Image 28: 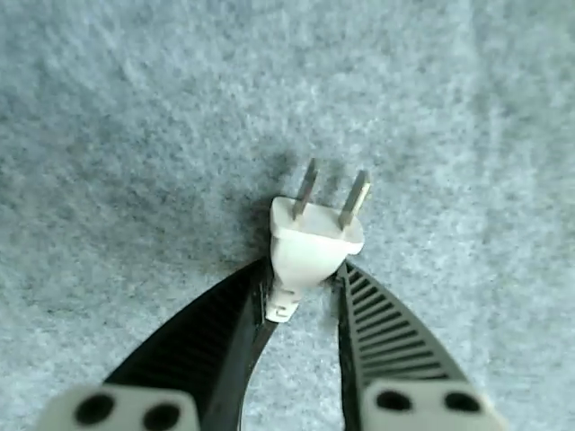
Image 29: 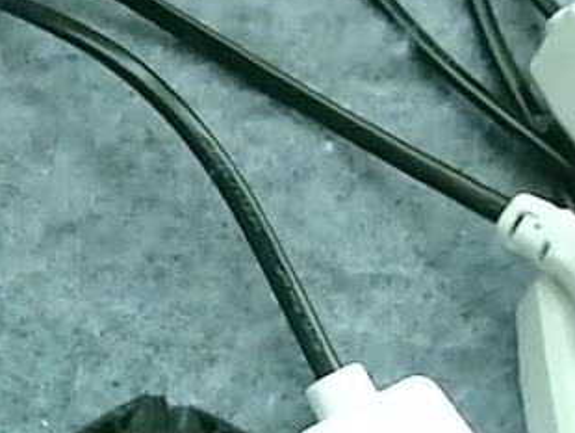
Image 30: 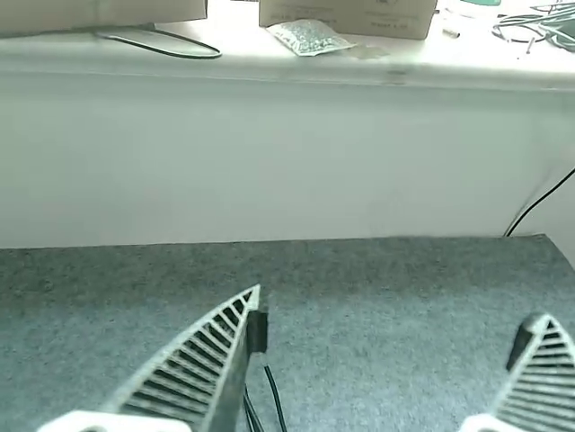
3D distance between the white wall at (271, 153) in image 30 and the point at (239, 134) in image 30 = 4.3 centimetres.
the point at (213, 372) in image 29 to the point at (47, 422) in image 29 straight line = 3.3 centimetres.
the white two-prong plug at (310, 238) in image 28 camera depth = 11.3 centimetres.
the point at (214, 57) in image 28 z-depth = 10.8 centimetres.
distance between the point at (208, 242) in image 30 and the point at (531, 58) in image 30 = 43.2 centimetres.
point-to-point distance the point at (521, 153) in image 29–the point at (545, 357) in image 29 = 5.0 centimetres.
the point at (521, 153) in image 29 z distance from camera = 18.4 centimetres.
